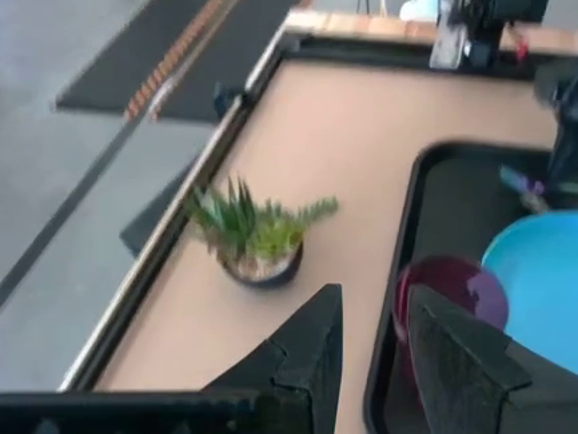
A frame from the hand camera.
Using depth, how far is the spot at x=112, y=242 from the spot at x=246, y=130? 138.1 centimetres or so.
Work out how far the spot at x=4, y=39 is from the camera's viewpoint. Roughly 324.2 centimetres from the viewpoint.
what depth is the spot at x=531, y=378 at The spot at x=531, y=378 sits about 5.7 centimetres away.
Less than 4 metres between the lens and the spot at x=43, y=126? Yes.
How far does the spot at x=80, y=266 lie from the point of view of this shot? It's roughly 189.7 centimetres from the lens.
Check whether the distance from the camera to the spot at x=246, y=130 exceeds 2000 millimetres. No.
